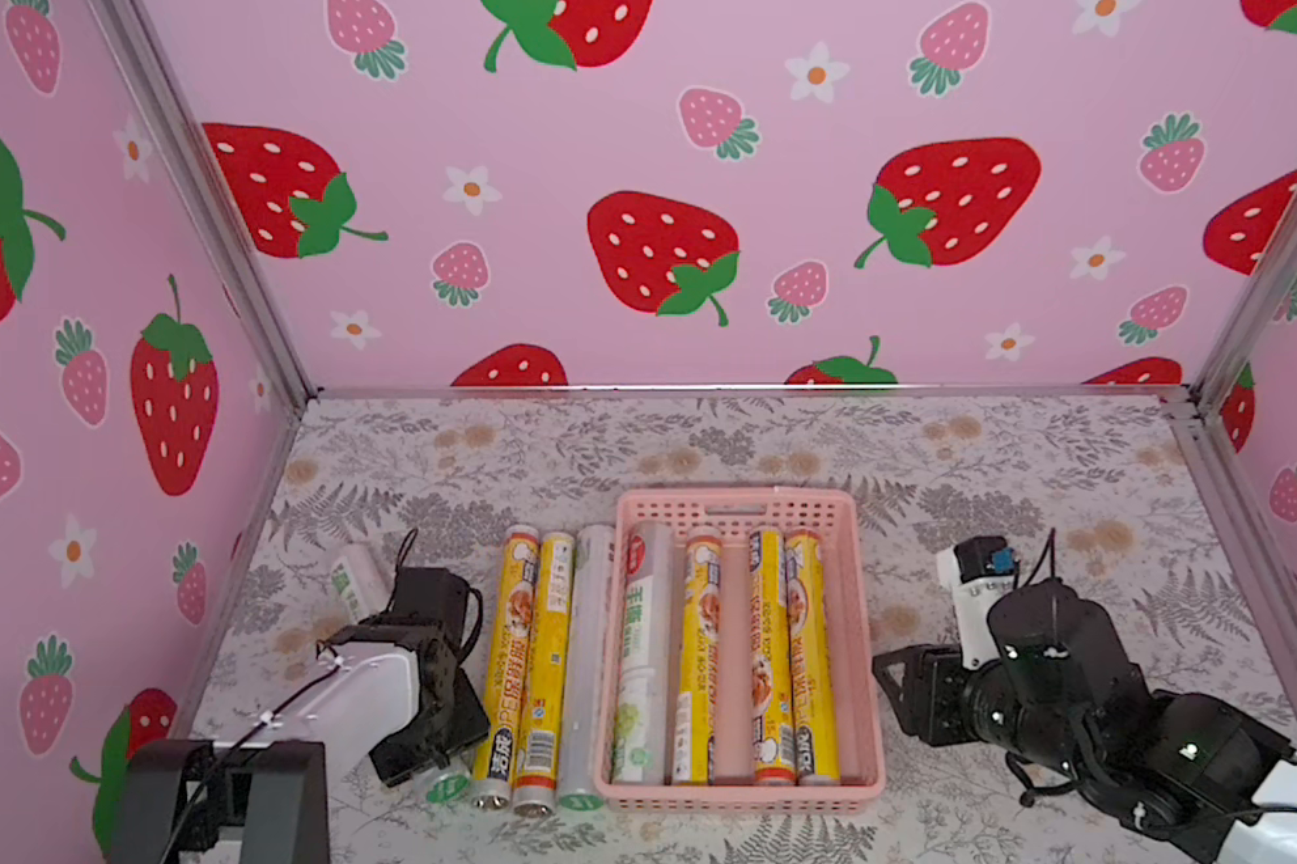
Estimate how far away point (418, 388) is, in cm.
126.3
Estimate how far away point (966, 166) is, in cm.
103.8
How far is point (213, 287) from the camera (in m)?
1.090
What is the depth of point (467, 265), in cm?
113.1
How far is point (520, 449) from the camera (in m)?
1.183
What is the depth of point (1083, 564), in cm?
107.7
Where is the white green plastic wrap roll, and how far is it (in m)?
(649, 610), 0.981 m
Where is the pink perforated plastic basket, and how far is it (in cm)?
(839, 512), 103.1 cm
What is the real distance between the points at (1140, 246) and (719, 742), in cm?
74.8
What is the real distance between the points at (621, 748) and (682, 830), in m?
0.094
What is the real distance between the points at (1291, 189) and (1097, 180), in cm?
21.1
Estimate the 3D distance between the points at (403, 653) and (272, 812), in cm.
20.2
